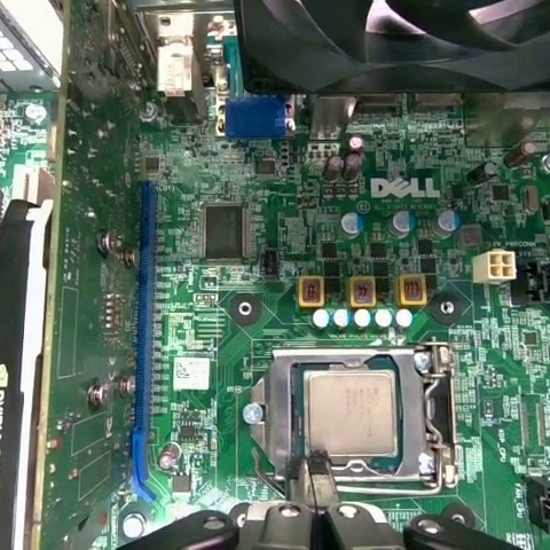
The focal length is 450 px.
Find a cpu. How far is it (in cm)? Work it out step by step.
Pixel: (351, 418)
Edges: (307, 414), (396, 412)
Apparent size = √((396 − 307)² + (414 − 412)²) = 89 px
Actual size ≈ 3.1 cm
Depth = focal length × actual size / apparent size = 450 × 3.1 / 89 = 15.7 cm
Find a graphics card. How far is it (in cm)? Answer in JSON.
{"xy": [5, 345], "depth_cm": 9.8}
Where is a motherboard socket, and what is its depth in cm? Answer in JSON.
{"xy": [268, 403], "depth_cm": 16.3}
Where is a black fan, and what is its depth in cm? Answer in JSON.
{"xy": [423, 47], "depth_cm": 11.8}
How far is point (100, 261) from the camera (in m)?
0.124
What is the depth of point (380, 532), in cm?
9.2
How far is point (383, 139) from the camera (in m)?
0.178
